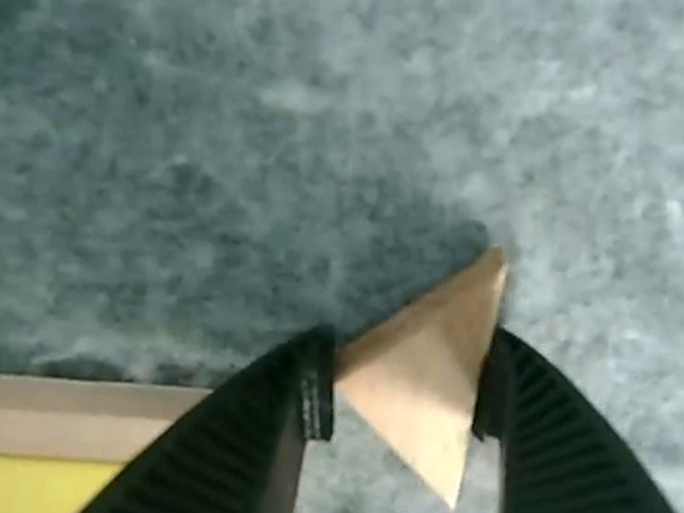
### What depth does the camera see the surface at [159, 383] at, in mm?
127 mm

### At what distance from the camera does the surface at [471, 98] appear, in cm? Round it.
10 cm

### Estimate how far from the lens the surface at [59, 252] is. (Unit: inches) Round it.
5 in

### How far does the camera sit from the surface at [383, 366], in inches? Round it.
4 in

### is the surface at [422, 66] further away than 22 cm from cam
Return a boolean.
False

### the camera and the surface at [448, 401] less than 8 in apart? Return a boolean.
True

